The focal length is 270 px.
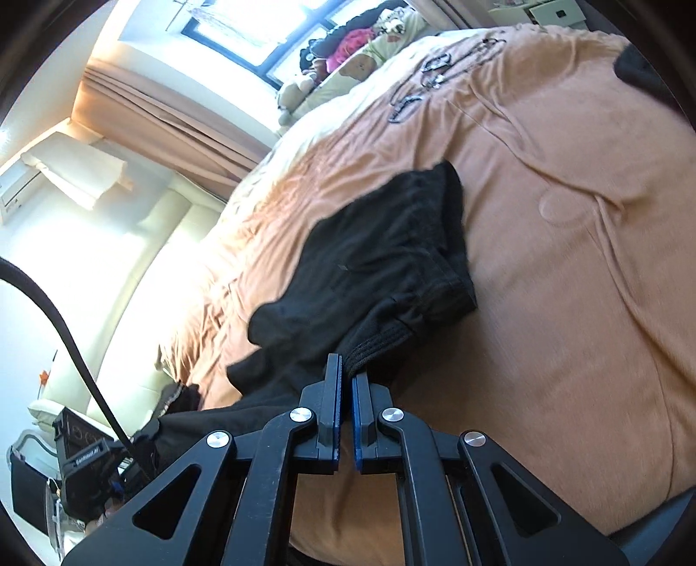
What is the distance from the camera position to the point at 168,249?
4.568 ft

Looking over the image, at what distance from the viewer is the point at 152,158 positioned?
4.785 feet

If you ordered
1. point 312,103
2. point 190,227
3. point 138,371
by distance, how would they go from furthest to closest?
point 190,227 → point 312,103 → point 138,371

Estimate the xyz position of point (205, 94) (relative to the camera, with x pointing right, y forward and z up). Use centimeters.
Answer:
(-88.7, 121.0, 128.9)

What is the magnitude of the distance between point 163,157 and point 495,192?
2.111 meters

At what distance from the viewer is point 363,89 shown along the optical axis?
3.235ft

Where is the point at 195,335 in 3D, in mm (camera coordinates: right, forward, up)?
(-514, 832, -139)

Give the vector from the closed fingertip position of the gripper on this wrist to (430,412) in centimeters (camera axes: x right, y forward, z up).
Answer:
(6.9, 6.6, -5.8)

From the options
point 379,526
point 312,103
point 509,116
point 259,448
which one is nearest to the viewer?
point 259,448

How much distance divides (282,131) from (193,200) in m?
0.845

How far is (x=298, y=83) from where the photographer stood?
1.202m

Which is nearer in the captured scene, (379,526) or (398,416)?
(398,416)

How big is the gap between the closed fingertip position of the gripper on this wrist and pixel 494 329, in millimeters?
134

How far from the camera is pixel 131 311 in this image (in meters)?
1.116

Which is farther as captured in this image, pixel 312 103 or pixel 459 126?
pixel 312 103

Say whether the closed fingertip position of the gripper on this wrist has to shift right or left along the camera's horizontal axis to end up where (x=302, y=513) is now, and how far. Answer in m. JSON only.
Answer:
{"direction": "left", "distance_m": 0.046}

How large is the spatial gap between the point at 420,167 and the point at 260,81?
246.2 cm

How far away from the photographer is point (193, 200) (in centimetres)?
170.7

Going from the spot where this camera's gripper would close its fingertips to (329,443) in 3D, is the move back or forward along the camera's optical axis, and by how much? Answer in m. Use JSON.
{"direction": "back", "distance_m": 0.057}

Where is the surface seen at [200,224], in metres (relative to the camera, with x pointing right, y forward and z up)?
(-0.995, 1.651, 0.492)

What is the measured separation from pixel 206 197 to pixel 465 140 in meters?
1.926

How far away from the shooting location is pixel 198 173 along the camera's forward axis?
158.7cm

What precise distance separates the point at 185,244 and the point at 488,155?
171.0 cm

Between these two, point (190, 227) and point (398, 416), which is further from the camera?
point (190, 227)

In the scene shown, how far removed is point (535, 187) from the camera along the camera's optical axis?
207 millimetres

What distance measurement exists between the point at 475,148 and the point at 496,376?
0.974ft

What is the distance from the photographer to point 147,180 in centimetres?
145.6
